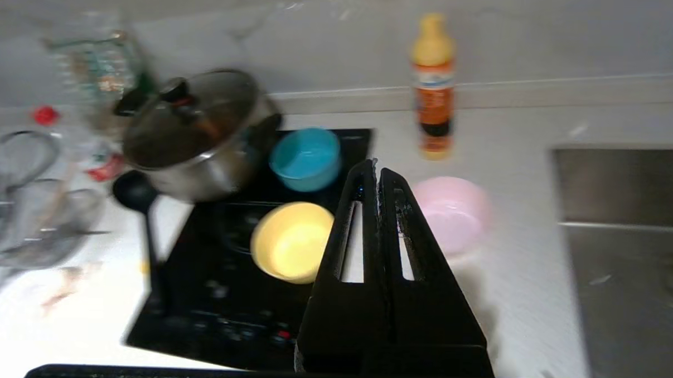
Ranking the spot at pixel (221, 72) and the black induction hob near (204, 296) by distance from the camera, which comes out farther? the spot at pixel (221, 72)
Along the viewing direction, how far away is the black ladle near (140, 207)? around 26.1 in
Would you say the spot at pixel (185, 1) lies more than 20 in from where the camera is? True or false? true
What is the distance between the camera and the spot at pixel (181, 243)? around 24.0 in
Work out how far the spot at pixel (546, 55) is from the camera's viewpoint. around 23.4 in
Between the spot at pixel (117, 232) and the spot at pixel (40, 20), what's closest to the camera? the spot at pixel (117, 232)
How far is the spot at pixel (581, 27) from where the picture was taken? around 21.6 in
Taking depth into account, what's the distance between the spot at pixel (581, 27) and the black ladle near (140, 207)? around 31.3 in
